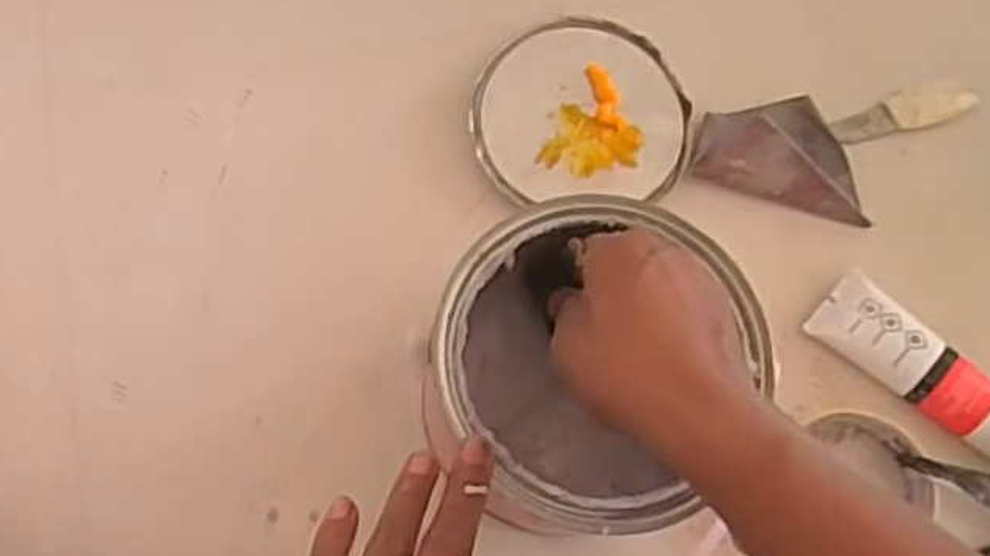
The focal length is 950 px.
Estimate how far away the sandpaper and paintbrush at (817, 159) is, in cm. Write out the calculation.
Edges: (697, 125), (980, 99)
Physical span across the line of sight ≈ 18.2 cm
Span in pixels = √((980 − 697)² + (125 − 99)²) = 284 px
Depth = focal length × physical span / span in pixels = 950 × 18.2 / 284 = 60.9 cm
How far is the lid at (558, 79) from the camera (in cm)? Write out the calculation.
Edges: (467, 111), (693, 111)
Physical span across the line of sight ≈ 14.8 cm
Span in pixels = 693 − 467 = 226 px
Depth = focal length × physical span / span in pixels = 950 × 14.8 / 226 = 62.2 cm
